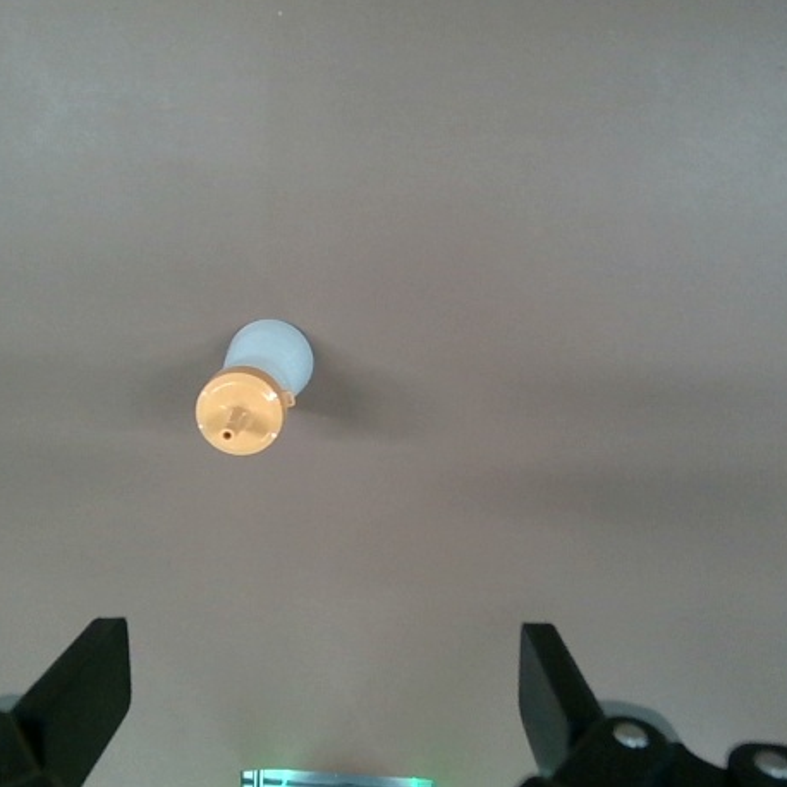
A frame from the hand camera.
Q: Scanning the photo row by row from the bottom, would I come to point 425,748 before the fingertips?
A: Yes.
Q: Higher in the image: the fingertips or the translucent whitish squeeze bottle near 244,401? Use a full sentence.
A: The translucent whitish squeeze bottle near 244,401 is higher in the image.
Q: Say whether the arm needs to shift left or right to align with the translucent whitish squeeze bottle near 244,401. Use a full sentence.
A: Compared with the jaws, the translucent whitish squeeze bottle near 244,401 is off to the left.
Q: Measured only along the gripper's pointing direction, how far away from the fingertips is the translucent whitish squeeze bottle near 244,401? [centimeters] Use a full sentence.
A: Measured along the approach axis, the fingertips are short of the translucent whitish squeeze bottle near 244,401 by 24.1 centimeters.
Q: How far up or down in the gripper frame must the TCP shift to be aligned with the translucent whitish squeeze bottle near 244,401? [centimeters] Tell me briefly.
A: The gripper should go 2.8 centimeters up.
